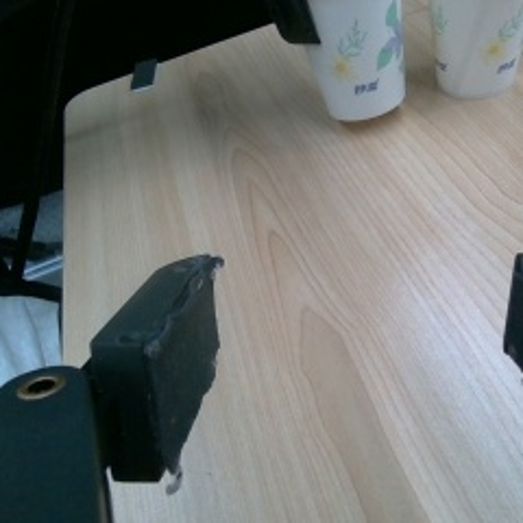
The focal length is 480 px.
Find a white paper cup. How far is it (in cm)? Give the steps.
Position in the image: (358, 57)
Endpoints: (310, 61), (402, 61)
Span in pixels = 402 - 310 = 92 px
Real span ≈ 5.4 cm
Depth = focal length * real span / span in pixels = 480 * 5.4 / 92 = 28.2 cm
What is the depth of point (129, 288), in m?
0.264
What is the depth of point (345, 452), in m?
0.189
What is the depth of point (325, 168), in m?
0.300
